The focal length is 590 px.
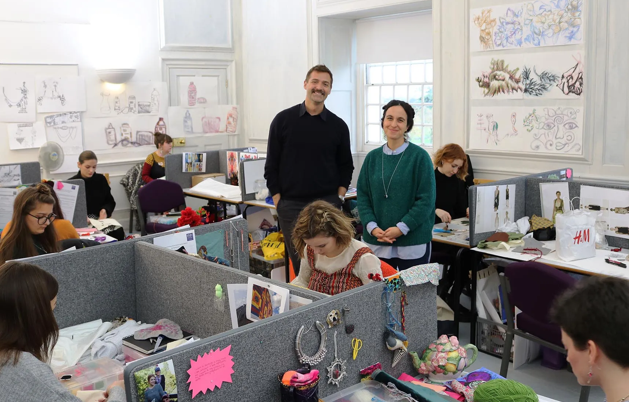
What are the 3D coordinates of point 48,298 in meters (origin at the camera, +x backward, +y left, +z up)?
(-1.56, 0.70, -0.26)

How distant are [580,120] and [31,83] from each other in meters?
5.47

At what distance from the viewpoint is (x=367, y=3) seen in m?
6.20

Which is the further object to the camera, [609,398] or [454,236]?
[454,236]

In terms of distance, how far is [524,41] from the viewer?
5.00 meters

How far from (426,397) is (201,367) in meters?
0.64

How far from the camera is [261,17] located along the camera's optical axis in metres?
7.53

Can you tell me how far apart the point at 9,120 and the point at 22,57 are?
2.25 feet

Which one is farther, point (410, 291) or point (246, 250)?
point (246, 250)

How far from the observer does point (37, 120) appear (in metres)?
6.40

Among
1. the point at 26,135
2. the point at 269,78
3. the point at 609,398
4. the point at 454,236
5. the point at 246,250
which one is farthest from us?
the point at 269,78

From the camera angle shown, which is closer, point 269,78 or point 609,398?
point 609,398

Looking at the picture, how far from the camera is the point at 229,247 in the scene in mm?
2747

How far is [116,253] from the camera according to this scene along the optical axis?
243cm

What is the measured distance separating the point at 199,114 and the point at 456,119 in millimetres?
3521

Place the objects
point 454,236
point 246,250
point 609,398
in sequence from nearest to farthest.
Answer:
point 609,398 → point 246,250 → point 454,236

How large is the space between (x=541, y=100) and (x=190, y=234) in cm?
357

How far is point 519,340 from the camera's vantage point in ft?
10.3

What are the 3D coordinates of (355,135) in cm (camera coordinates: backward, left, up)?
(-715, -50, 80)

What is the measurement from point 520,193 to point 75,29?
524 centimetres

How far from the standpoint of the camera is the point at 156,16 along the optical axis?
23.5ft

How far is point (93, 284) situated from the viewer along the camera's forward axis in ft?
7.77

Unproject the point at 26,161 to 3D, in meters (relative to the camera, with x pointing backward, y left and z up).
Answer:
(-6.42, 3.14, 0.43)
